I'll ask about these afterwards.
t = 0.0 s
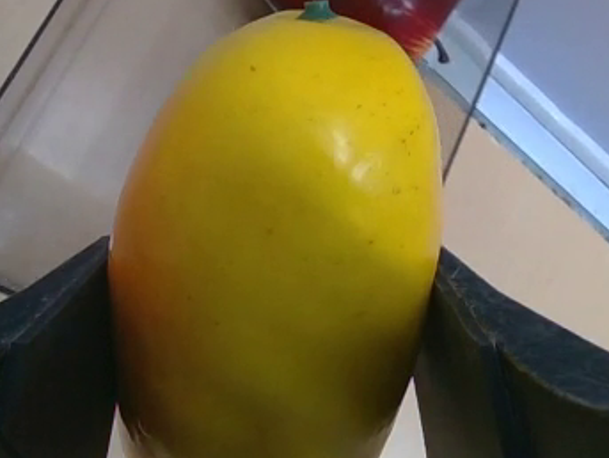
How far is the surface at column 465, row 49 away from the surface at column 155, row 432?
Approx. 0.300 m
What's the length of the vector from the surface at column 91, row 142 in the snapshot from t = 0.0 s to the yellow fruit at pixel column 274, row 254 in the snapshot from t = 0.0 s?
Approx. 0.208 m
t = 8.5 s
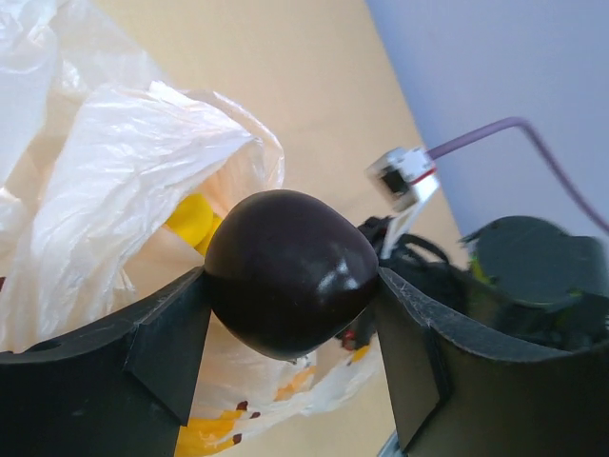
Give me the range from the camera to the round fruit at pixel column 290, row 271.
Approx. 0.120 m
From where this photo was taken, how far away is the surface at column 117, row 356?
Approx. 0.074 m
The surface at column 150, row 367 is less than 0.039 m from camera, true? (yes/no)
No
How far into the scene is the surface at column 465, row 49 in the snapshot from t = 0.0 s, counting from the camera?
Approx. 0.366 m
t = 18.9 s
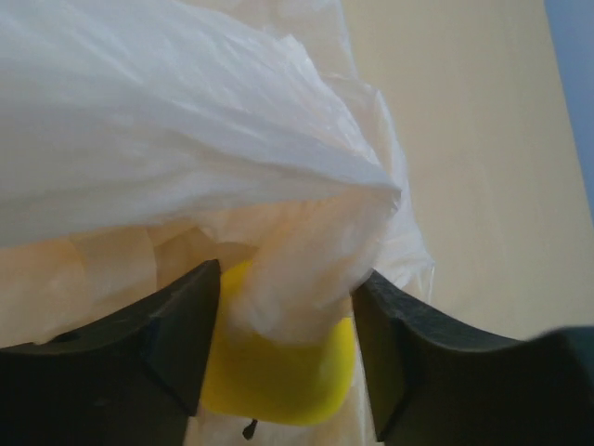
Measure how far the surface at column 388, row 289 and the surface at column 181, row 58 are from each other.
Approx. 0.172 m
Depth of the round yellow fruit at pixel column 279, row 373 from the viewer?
Approx. 0.146 m
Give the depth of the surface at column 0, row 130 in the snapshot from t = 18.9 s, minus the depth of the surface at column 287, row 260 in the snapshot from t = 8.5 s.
0.036 m
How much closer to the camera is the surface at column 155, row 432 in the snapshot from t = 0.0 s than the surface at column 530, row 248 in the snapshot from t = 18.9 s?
0.247 m
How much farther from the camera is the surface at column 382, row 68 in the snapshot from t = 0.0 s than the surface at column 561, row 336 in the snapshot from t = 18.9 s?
0.076 m
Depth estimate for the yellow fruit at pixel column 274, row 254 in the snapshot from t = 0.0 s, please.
Approx. 0.104 m
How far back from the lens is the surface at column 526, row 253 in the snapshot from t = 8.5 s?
Approx. 0.200 m
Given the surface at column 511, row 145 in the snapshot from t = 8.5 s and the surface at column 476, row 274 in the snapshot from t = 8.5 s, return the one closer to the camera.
The surface at column 476, row 274 in the snapshot from t = 8.5 s
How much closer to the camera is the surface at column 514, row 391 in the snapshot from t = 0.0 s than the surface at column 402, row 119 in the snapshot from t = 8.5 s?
0.579 m
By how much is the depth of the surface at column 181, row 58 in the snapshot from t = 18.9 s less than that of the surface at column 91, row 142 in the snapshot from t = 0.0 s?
0.090 m
